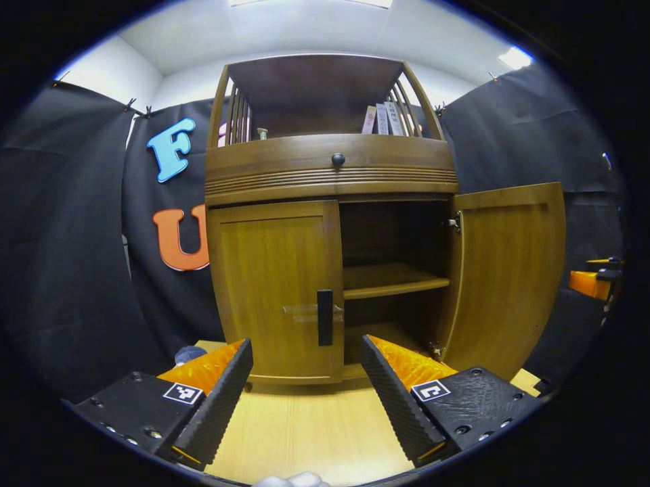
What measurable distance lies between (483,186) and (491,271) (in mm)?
807

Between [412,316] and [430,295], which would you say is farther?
[412,316]

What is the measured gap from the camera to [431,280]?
452 millimetres

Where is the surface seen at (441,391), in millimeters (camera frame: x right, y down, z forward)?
(51, 71, 61)

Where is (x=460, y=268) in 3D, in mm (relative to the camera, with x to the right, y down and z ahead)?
(290, 59, 394)

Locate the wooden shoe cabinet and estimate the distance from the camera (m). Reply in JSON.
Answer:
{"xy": [329, 169], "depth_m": 0.391}

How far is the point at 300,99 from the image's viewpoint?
24.87 inches

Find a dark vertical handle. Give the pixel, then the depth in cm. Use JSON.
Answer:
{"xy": [325, 316], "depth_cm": 39.4}

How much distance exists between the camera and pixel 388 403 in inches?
3.18

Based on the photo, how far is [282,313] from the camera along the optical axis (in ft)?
1.356

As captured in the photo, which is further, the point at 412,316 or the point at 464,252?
the point at 412,316

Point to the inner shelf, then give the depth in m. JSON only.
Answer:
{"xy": [393, 281], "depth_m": 0.484}

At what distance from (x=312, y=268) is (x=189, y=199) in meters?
0.680

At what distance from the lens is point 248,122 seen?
636mm

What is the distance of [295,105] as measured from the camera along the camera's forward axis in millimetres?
664

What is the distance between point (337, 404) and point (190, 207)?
94.6cm

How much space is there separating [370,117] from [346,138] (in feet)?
1.018

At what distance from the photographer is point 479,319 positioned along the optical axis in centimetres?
33.3

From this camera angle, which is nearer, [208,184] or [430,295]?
[208,184]

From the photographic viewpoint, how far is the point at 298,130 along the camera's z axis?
0.729 meters
